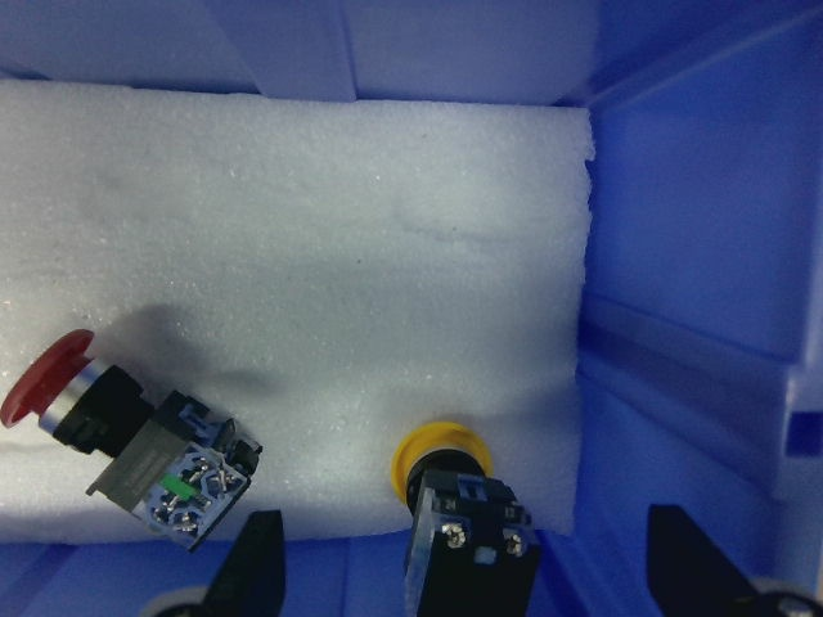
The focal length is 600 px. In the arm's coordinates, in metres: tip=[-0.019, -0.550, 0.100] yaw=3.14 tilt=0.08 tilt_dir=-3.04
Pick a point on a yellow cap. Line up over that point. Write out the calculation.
Yellow cap: pixel (439, 436)
Spot straight below the gripper: (454, 502)
Offset right in the picture ≈ 0.001 m
Offset up in the picture ≈ 0.004 m
Picture right, in the arm's axes = (cos(yaw), sin(yaw)) = (cos(3.14), sin(3.14)) = (-1.000, 0.002)
Picture up, in the arm's axes = (-sin(yaw), cos(yaw)) = (-0.002, -1.000)
Move = offset right × picture right + offset up × picture up = 0.001 × (-1.000, 0.002) + 0.004 × (-0.002, -1.000) = (-0.001, -0.004) m
New position = tip + move = (-0.019, -0.550) + (-0.001, -0.004) = (-0.020, -0.554) m
Distance to move = √((-0.001)² + (-0.004)²) = 0.004 m
Lined up to begin with (within 0.02 m)? 0.004 < 0.02, so yes
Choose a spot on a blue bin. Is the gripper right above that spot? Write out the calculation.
Blue bin: pixel (701, 318)
Spot straight below the gripper: (454, 502)
Offset right in the picture ≈ 0.067 m
Offset up in the picture ≈ 0.054 m
Picture right, in the arm's axes = (cos(yaw), sin(yaw)) = (cos(3.14), sin(3.14)) = (-1.000, 0.002)
Picture up, in the arm's axes = (-sin(yaw), cos(yaw)) = (-0.002, -1.000)
Move = offset right × picture right + offset up × picture up = 0.067 × (-1.000, 0.002) + 0.054 × (-0.002, -1.000) = (-0.067, -0.054) m
New position = tip + move = (-0.019, -0.550) + (-0.067, -0.054) = (-0.086, -0.604) m
Distance to move = √((-0.067)² + (-0.054)²) = 0.086 m
Lined up (within 0.02 m)? 0.086 ≥ 0.02, so no
